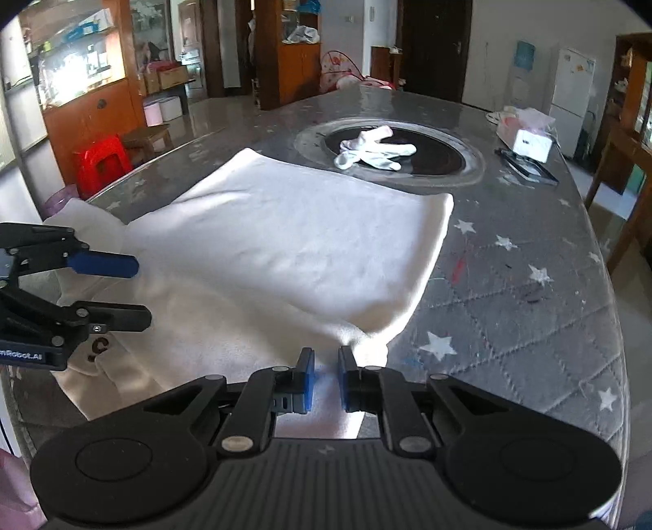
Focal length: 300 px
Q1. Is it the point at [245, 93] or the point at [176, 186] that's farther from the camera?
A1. the point at [245, 93]

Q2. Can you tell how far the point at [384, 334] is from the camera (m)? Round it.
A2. 0.2 metres

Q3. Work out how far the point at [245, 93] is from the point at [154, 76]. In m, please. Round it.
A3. 1.3 metres

